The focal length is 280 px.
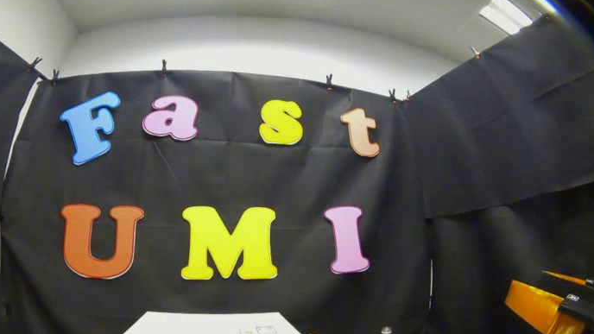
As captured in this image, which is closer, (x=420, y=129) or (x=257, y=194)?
(x=257, y=194)

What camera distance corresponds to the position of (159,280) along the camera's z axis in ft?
2.45

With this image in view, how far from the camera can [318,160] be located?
1142 mm

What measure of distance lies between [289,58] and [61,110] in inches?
46.50

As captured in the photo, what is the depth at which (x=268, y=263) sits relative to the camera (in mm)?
888

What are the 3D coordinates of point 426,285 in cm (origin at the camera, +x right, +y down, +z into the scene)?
(59.2, 53.2, 100.9)

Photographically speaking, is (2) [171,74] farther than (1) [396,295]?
Yes

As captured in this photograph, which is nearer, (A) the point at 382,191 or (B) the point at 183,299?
(B) the point at 183,299

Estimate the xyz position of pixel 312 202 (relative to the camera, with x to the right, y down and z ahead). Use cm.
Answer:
(5.9, 15.0, 104.2)

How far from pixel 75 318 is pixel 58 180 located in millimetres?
577

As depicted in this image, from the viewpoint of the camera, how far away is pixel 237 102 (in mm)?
1137

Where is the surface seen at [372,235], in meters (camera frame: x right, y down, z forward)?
(0.310, 0.293, 1.047)

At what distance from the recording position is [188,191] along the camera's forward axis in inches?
36.27

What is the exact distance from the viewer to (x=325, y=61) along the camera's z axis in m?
1.56

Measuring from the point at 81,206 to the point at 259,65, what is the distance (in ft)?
3.61

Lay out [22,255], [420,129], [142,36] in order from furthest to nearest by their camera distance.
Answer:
[142,36] → [420,129] → [22,255]

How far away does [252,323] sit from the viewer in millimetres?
561

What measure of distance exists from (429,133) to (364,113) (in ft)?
1.11

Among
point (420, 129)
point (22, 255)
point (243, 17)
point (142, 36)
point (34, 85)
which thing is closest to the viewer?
point (22, 255)

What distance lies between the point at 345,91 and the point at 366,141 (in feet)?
1.13

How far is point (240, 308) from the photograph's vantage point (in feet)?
2.60

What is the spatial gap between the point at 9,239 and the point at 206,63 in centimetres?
122.9

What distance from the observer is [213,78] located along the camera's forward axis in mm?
1161
